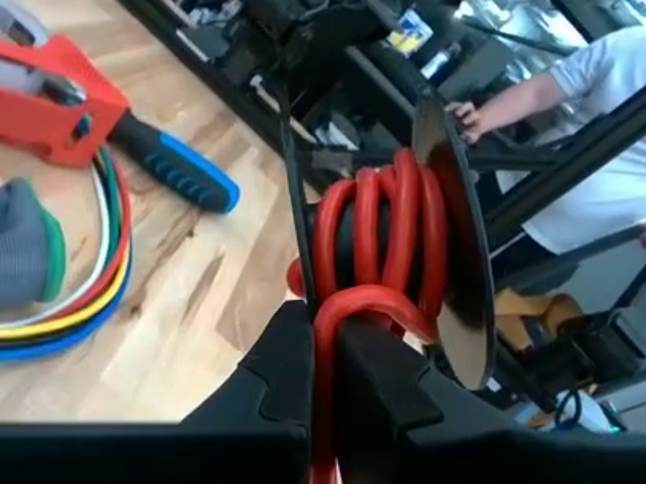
Query: Of the spot at (281, 313) and the spot at (540, 208), which sits deeper in the scene?
Result: spot at (540, 208)
Query: What's the depth to the spot at (216, 59) in metres? Round it.
Result: 0.63
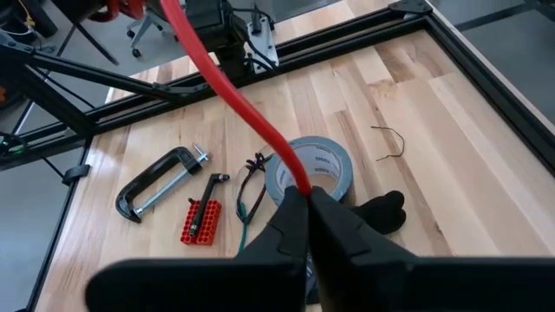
Query: Of the spot at (294, 196) and the spot at (383, 230), which sits deeper in the scene?
Result: spot at (383, 230)
Query: What's the depth to the spot at (88, 55) in metres? Round it.
Result: 2.71
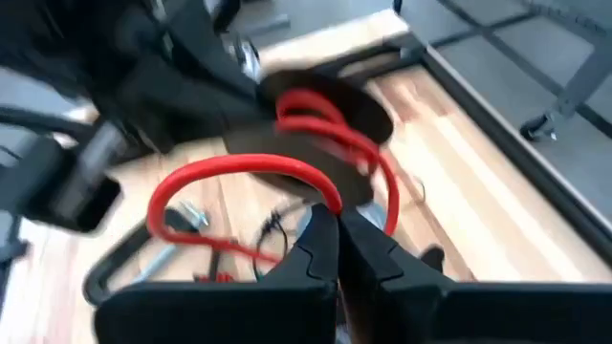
Query: Of the spot at (333, 265) and the spot at (433, 198), which sits deeper in the scene?
Result: spot at (433, 198)
Query: What's the depth to the spot at (82, 328) in metres? Round it.
Result: 0.38
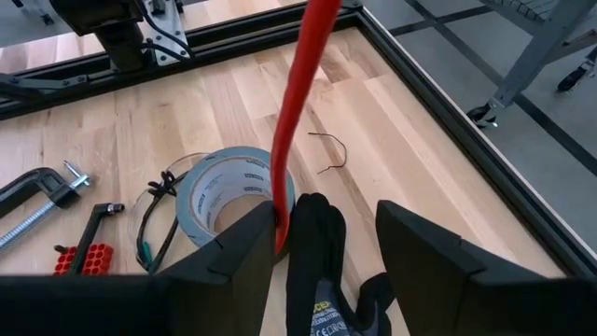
Query: Of the spot at (394, 133) and the spot at (152, 190), which sits deeper in the scene?
Result: spot at (394, 133)
Query: What's the depth to the spot at (561, 108) in metres? Round it.
Result: 1.44
